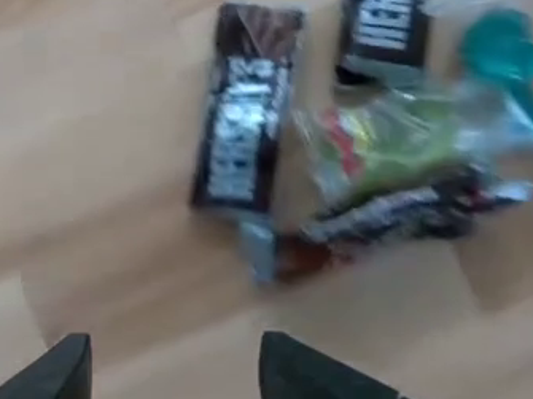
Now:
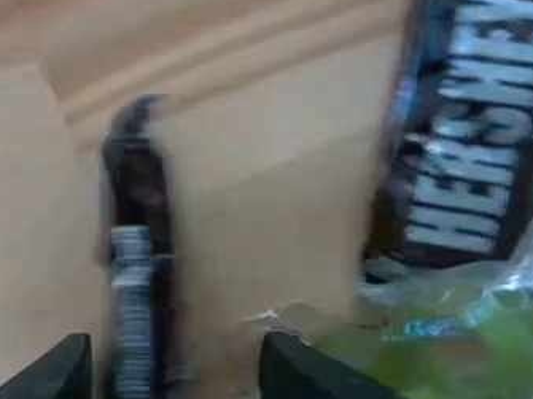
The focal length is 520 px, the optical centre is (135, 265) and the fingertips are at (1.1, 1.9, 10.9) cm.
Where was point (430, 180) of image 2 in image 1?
[367, 12]
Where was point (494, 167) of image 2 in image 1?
[400, 5]
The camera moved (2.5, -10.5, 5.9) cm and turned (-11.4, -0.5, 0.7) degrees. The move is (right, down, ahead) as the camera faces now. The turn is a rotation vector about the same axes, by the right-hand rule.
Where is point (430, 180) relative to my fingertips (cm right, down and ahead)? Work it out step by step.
Match in image 1: (367, 12)
Lens distortion: small
Corrected for the turn = (367, 12) rotated by (11.4, 0.5, -0.7) degrees = (399, -137)
Disparity in y = -137 - 180 = -317 px
Pixels from centre = -137 - 265 = -402 px
Depth = (focal length * move down - pixels from centre * move ahead) / disparity = (520 * (-10.5) - (-402) * 5.9) / (-317) = (-5460 - (-2371.8)) / (-317) = -3088.2 / (-317) = 9.7 cm
Right of the camera = (x - centre x) * depth / focal length = (430 - 135) * 9.7 / 520 = 5.5 cm
Down from the camera = (y - centre y) * depth / focal length = (180 - 265) * 9.7 / 520 = -1.6 cm
Offset = (right, down, depth) - fingertips = (5.5, -1.6, 9.7) - (1.1, 1.9, 10.9) = (4.4, -3.5, -1.2) cm
Between the fingers? no
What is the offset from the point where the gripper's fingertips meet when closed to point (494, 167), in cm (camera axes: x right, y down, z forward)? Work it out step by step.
Match in image 1: (400, 5)
Lens distortion: small
Corrected for the turn = (400, 5) rotated by (11.4, 0.5, -0.7) degrees = (438, -147)
Disparity in y = -147 - 167 = -314 px
Pixels from centre = -147 - 265 = -412 px
Depth = (focal length * move down - pixels from centre * move ahead) / disparity = (520 * (-10.5) - (-412) * 5.9) / (-314) = (-5460 - (-2430.8)) / (-314) = -3029.2 / (-314) = 9.6 cm
Right of the camera = (x - centre x) * depth / focal length = (494 - 135) * 9.6 / 520 = 6.6 cm
Down from the camera = (y - centre y) * depth / focal length = (167 - 265) * 9.6 / 520 = -1.8 cm
Offset = (right, down, depth) - fingertips = (6.6, -1.8, 9.6) - (1.1, 1.9, 10.9) = (5.5, -3.7, -1.3) cm
Between the fingers? no
